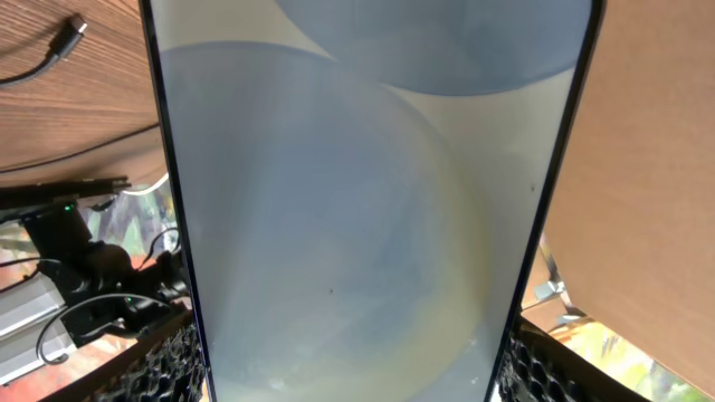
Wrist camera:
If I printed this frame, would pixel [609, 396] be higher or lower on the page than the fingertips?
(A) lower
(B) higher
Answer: (A)
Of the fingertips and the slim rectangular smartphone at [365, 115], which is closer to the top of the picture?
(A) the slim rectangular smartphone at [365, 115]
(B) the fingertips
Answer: (A)
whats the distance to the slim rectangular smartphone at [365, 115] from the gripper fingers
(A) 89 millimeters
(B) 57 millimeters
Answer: (B)
